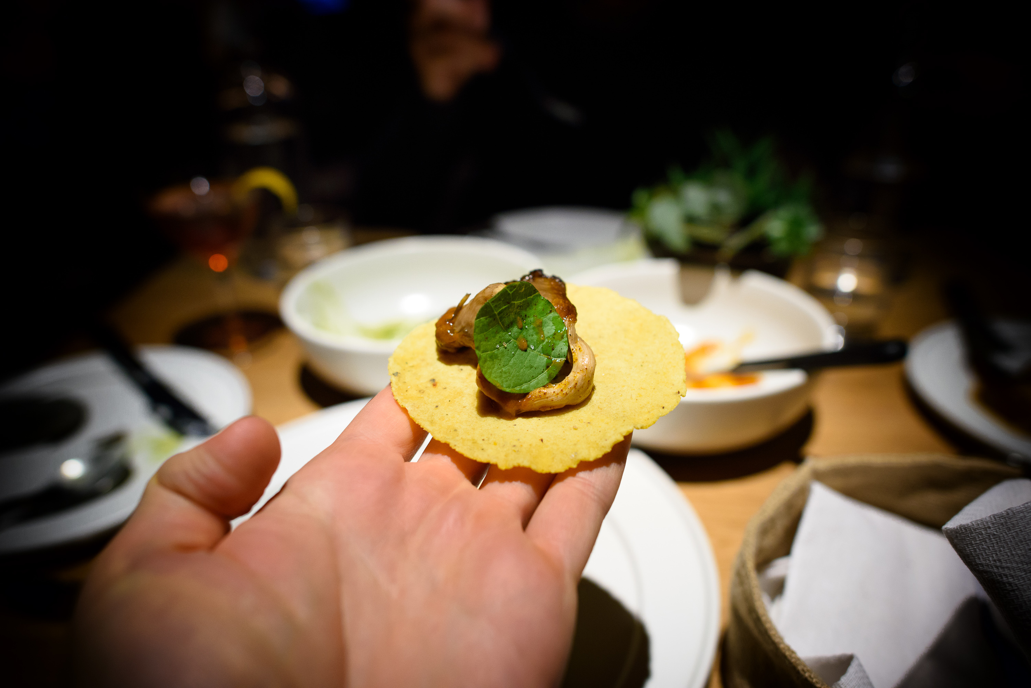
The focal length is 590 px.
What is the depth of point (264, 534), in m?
0.221
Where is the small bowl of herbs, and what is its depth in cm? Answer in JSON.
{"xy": [731, 208], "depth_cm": 49.1}
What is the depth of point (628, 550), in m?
0.285
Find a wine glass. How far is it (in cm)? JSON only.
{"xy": [220, 250], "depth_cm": 47.5}
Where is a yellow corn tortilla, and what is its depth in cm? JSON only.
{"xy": [559, 431], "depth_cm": 23.4}
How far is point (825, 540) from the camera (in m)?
0.258
